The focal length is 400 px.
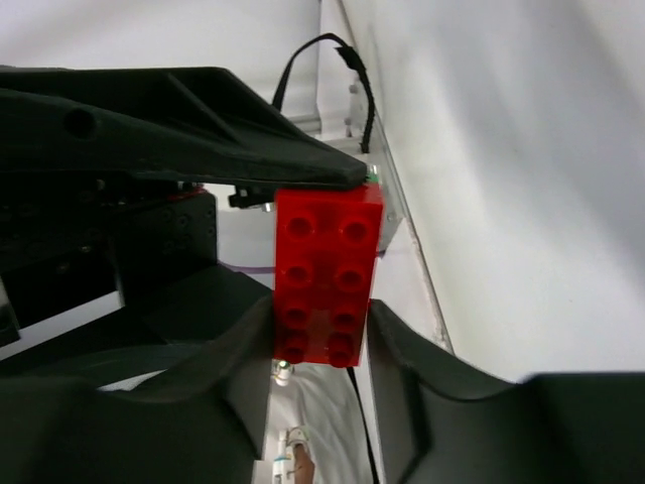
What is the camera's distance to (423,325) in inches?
15.72

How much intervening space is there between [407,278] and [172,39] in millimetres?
574

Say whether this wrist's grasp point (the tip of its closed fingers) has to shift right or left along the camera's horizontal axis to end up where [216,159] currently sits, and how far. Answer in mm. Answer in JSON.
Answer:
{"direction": "left", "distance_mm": 30}

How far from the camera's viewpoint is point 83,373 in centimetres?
14.2

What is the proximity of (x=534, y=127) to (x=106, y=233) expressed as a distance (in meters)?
0.204

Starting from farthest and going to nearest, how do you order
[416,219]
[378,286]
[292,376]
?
[292,376] → [378,286] → [416,219]

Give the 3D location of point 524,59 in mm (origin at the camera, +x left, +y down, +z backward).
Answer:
(-98, -95, -198)

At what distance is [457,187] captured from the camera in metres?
0.295

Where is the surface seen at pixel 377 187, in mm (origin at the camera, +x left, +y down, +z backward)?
(-15, -19, -125)

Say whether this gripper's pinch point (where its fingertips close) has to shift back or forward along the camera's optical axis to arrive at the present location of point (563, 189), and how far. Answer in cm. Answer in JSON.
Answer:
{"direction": "forward", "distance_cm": 3.9}

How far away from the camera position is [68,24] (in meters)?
0.610

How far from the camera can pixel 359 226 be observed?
115 mm

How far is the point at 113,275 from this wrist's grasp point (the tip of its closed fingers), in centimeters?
9.2

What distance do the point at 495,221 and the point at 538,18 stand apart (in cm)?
11.3

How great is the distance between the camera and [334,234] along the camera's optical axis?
117 millimetres

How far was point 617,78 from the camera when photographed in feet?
0.493

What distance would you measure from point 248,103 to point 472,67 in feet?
0.544

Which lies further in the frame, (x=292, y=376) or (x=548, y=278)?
(x=292, y=376)

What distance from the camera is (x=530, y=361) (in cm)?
23.9

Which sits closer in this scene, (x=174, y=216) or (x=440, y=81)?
(x=174, y=216)

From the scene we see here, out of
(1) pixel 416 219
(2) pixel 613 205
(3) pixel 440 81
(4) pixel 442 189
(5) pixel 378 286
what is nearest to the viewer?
(2) pixel 613 205

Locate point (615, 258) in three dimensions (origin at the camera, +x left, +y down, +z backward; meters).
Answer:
(-0.120, 0.005, -0.165)

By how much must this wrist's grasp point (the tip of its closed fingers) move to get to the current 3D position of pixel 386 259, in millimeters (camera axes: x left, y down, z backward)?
(-74, -6, -349)

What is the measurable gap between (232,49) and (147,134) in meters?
0.692

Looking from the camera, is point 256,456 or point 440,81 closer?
point 256,456

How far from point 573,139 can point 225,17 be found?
64.2 cm

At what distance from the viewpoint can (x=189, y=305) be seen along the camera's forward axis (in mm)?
168
